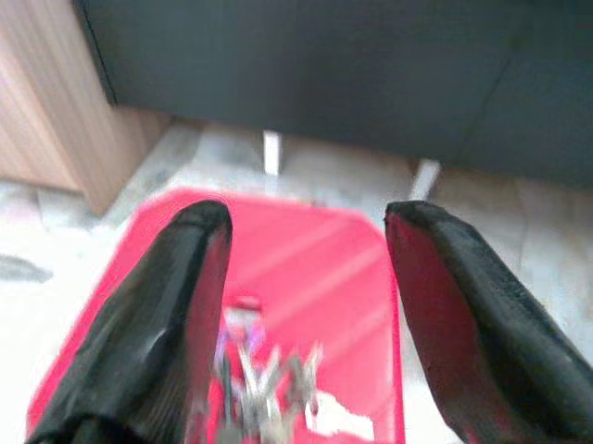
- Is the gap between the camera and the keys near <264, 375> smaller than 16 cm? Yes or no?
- no
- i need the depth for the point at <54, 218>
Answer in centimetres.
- 92.5 cm
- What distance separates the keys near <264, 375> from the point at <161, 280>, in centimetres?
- 24.1 cm
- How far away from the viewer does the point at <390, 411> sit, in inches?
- 10.6 in
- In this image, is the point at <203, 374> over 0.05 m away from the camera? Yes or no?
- yes
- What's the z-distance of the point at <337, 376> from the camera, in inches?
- 11.1 in
